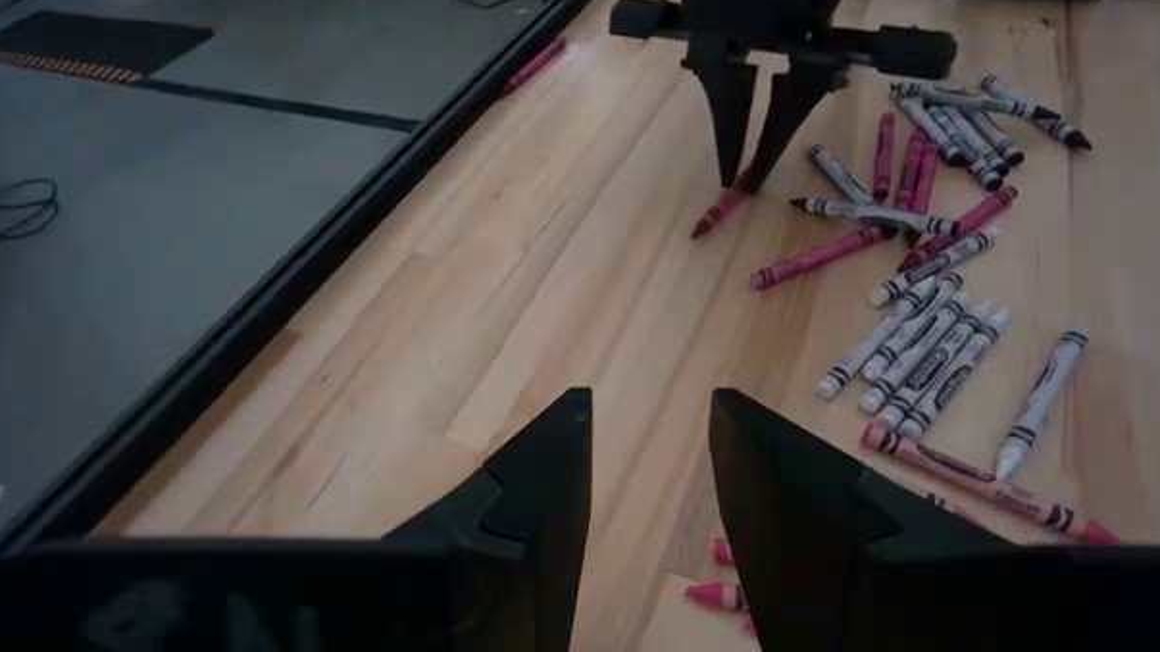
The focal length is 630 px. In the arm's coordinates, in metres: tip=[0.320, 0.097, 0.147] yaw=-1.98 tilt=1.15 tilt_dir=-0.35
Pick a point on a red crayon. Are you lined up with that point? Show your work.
Red crayon: pixel (885, 150)
Where the gripper would land if lowered straight down: below the picture
Gap right in the picture ≈ 0.149 m
Gap up in the picture ≈ 0.276 m
Picture right, in the arm's axes = (cos(yaw), sin(yaw)) = (cos(-1.98), sin(-1.98)) = (-0.398, -0.917)
Picture up, in the arm's axes = (-sin(yaw), cos(yaw)) = (0.917, -0.398)
Move = gap right × picture right + gap up × picture up = 0.149 × (-0.398, -0.917) + 0.276 × (0.917, -0.398) = (0.194, -0.246) m
Target = tip + move = (0.320, 0.097) + (0.194, -0.246) = (0.514, -0.149) m
Distance to move = √(0.194² + (-0.246)²) = 0.313 m
Lined up (within 0.02 m)? 0.313 ≥ 0.02, so no
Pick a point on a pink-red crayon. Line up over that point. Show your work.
Pink-red crayon: pixel (1022, 501)
Where the gripper would land if lowered straight down: below the picture
Gap right in the picture ≈ 0.132 m
Gap up in the picture ≈ 0.053 m
Picture right, in the arm's axes = (cos(yaw), sin(yaw)) = (cos(-1.98), sin(-1.98)) = (-0.398, -0.917)
Picture up, in the arm's axes = (-sin(yaw), cos(yaw)) = (0.917, -0.398)
Move = gap right × picture right + gap up × picture up = 0.132 × (-0.398, -0.917) + 0.053 × (0.917, -0.398) = (-0.004, -0.142) m
Target = tip + move = (0.320, 0.097) + (-0.004, -0.142) = (0.316, -0.045) m
Distance to move = √((-0.004)² + (-0.142)²) = 0.142 m
Lined up to begin with (within 0.02 m)? 0.142 ≥ 0.02, so no
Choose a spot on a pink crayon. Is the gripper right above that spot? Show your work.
Pink crayon: pixel (855, 241)
Where the gripper would land if lowered straight down: below the picture
Gap right in the picture ≈ 0.108 m
Gap up in the picture ≈ 0.198 m
Picture right, in the arm's axes = (cos(yaw), sin(yaw)) = (cos(-1.98), sin(-1.98)) = (-0.398, -0.917)
Picture up, in the arm's axes = (-sin(yaw), cos(yaw)) = (0.917, -0.398)
Move = gap right × picture right + gap up × picture up = 0.108 × (-0.398, -0.917) + 0.198 × (0.917, -0.398) = (0.139, -0.178) m
Target = tip + move = (0.320, 0.097) + (0.139, -0.178) = (0.459, -0.081) m
Distance to move = √(0.139² + (-0.178)²) = 0.226 m
Lined up (within 0.02 m)? 0.226 ≥ 0.02, so no
